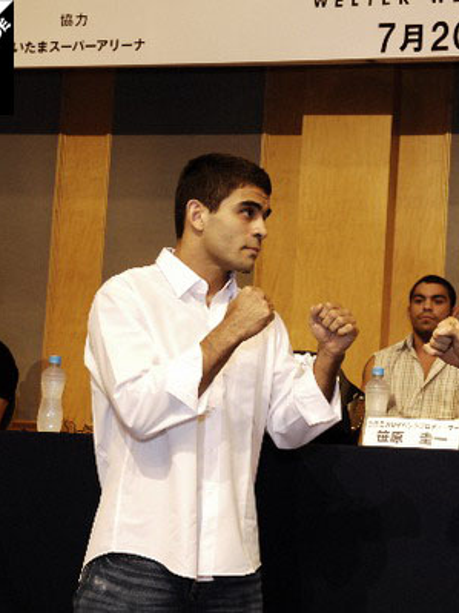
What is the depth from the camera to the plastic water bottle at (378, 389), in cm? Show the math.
Edges: (377, 366), (377, 417)
Physical size across the view ≈ 20.0 cm
Apparent size = 417 - 366 = 51 px
Focal length ≈ 1070 px
Distance from the camera = focal length · physical size / apparent size = 1070 · 20.0 / 51 = 419.6 cm
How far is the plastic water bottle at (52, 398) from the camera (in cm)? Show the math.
Edges: (53, 355), (48, 432)
Physical size across the view ≈ 29.5 cm
Apparent size = √((53 - 48)² + (432 - 355)²) = 77 px
Distance from the camera = focal length · physical size / apparent size = 1070 · 29.5 / 77 = 409.9 cm
